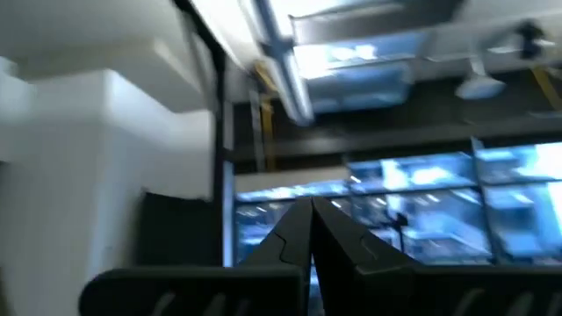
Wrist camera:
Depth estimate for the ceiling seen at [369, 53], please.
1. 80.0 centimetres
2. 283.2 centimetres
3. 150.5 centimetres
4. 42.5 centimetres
2. 283.2 centimetres
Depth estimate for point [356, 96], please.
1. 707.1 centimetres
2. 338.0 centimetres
2. 338.0 centimetres
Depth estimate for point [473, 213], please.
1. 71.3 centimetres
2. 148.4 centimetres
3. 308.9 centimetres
3. 308.9 centimetres
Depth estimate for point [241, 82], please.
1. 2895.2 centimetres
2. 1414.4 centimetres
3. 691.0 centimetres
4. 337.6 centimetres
4. 337.6 centimetres
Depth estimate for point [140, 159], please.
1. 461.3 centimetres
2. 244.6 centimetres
2. 244.6 centimetres
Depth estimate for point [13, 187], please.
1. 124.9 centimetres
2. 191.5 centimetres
2. 191.5 centimetres
